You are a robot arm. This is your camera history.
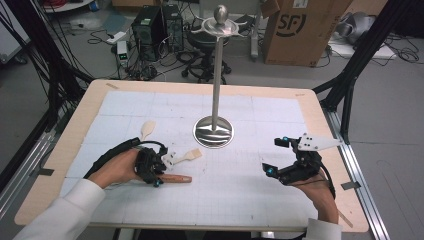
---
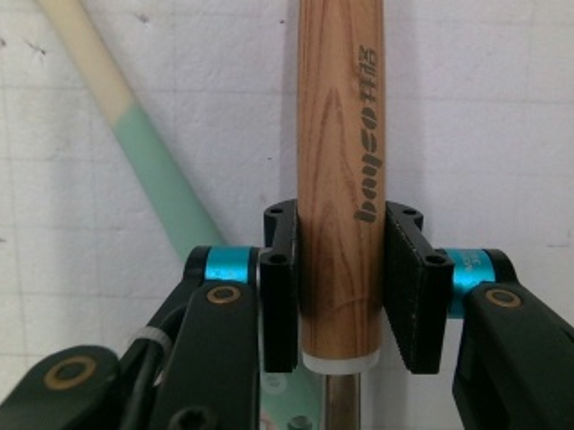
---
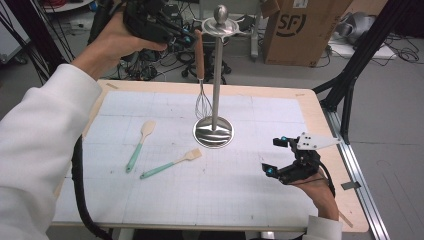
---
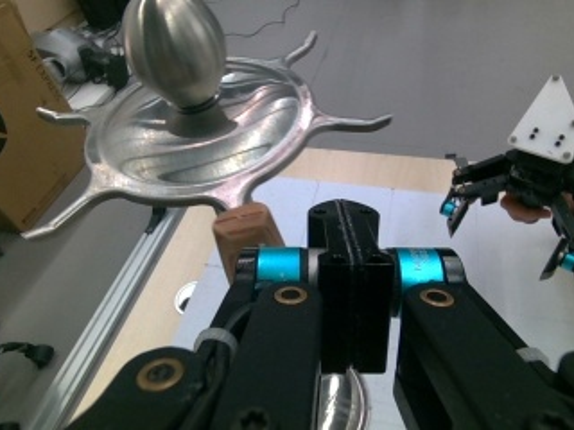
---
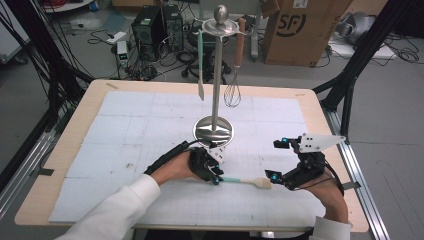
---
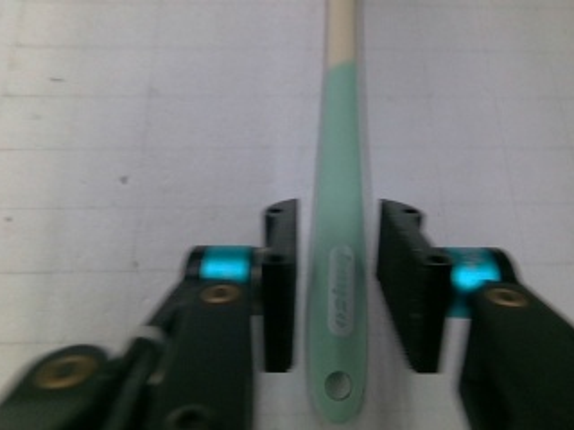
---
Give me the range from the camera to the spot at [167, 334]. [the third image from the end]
About 521 mm
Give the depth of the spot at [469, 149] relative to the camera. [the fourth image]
About 1557 mm
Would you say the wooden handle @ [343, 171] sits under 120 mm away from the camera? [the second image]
Yes
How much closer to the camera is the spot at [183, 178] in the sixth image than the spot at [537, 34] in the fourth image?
1945 mm
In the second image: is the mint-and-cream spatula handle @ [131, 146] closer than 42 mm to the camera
No
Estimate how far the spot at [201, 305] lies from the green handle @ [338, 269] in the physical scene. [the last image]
About 39 mm
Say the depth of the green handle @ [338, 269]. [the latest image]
About 93 mm
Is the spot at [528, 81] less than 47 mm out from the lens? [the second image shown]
No
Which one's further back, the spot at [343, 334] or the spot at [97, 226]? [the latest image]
The spot at [97, 226]
